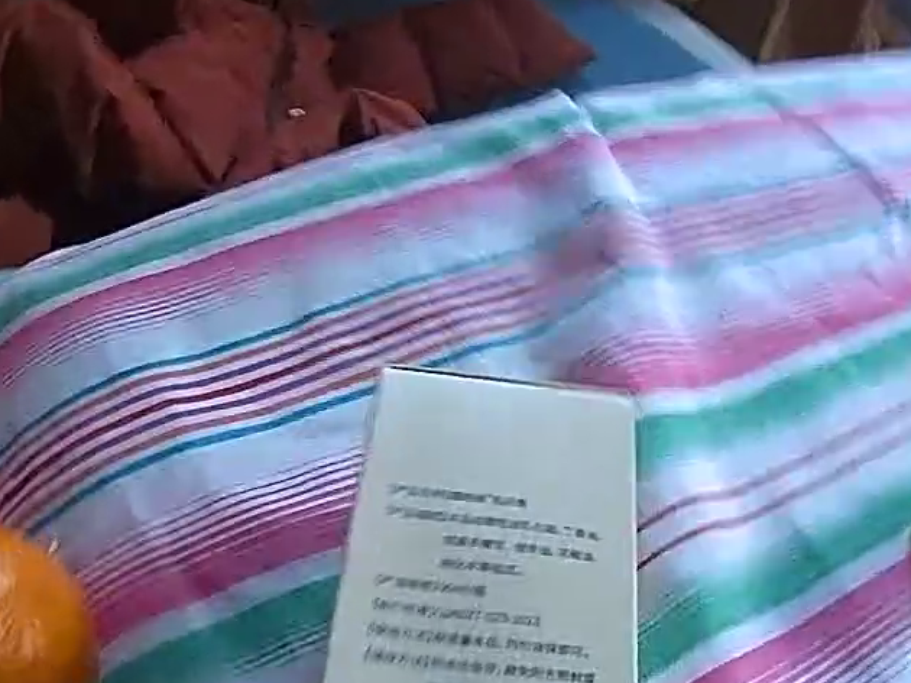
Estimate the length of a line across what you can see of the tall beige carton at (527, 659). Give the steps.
Physical span ~ 4.8 cm
Edges: (330, 634), (637, 673)
Span in the image = sqrt((637 - 330)**2 + (673 - 634)**2) = 309 px
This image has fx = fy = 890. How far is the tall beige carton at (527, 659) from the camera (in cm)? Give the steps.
Depth = focal length * physical span / span in the image = 890 * 4.8 / 309 = 13.8 cm
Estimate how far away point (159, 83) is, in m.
0.350
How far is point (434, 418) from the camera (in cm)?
16.1
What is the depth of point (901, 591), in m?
0.215
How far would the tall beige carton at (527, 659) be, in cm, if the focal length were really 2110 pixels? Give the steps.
Depth = focal length * physical span / span in the image = 2110 * 4.8 / 309 = 32.8 cm
